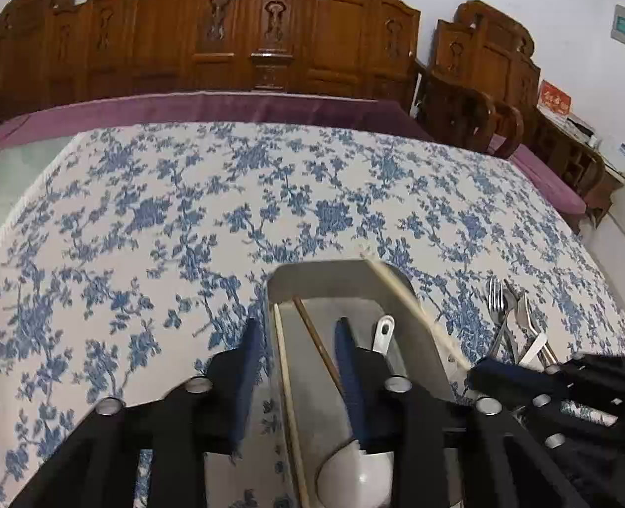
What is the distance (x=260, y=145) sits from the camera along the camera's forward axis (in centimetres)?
49.0

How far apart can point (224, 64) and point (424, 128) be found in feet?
2.602

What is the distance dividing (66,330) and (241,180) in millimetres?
296

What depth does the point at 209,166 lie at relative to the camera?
1.393 ft

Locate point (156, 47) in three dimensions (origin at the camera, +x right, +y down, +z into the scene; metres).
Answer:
(-0.597, -0.806, 0.870)

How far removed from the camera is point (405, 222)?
0.405 m

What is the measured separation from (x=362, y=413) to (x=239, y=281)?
0.233 metres

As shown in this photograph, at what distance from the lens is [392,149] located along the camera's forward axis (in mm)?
567

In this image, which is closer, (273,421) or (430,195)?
(273,421)

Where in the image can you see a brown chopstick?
(317, 341)

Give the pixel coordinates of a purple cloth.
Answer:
(220,110)

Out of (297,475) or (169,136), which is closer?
(297,475)

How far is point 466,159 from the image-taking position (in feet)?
2.031

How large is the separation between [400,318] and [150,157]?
432mm

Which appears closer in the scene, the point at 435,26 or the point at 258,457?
the point at 258,457

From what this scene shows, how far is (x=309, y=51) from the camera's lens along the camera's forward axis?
3.287 ft

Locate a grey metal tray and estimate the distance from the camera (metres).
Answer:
(415,344), 0.242 metres

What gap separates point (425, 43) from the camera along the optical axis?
3.524 ft

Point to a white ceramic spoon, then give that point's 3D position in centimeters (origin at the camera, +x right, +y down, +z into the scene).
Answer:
(356, 479), at (3.3, 15.8, 16.9)

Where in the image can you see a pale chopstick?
(292,415)

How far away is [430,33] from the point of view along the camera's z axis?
1.037 m

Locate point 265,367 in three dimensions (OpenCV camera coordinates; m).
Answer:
(-0.038, 0.093, 0.236)
